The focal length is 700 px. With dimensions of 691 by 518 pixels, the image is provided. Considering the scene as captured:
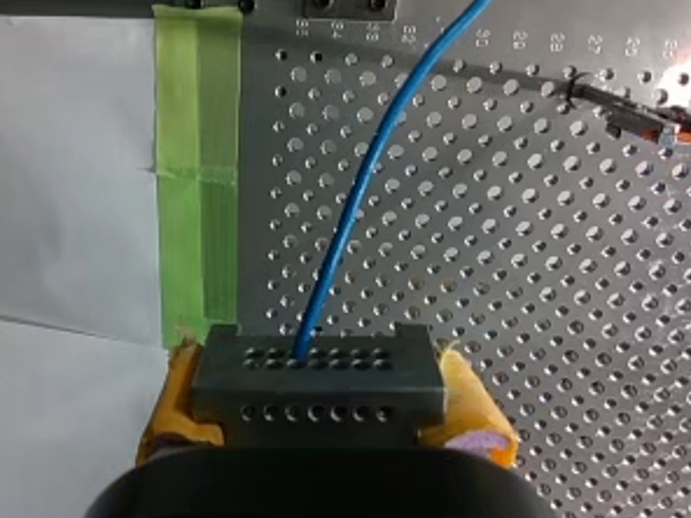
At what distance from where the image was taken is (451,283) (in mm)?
443

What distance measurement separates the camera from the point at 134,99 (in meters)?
0.415

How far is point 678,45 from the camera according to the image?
0.392 meters

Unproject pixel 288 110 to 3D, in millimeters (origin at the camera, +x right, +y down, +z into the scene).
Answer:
(-34, -87, 413)

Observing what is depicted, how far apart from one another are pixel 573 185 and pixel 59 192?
31.2cm

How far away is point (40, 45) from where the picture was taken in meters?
0.409

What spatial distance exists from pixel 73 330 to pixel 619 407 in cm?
36.3

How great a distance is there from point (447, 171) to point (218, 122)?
0.456ft

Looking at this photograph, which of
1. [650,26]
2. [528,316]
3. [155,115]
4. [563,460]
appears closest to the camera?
[650,26]

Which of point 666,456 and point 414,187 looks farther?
point 666,456

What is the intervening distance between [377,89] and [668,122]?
0.616 feet

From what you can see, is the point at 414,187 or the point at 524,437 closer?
the point at 414,187

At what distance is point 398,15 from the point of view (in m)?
0.394

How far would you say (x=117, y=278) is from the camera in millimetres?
452

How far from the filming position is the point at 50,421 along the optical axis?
1.627 feet

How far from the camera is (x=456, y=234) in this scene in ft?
1.410

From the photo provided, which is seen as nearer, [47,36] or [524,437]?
[47,36]

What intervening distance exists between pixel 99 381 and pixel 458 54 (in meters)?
0.317

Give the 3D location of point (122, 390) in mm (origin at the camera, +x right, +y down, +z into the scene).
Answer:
(-155, 92, 480)

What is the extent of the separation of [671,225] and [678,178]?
2.7cm

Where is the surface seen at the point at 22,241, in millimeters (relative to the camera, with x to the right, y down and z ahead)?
(-211, -12, 450)

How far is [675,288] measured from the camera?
437mm

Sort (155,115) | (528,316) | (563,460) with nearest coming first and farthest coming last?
(155,115), (528,316), (563,460)
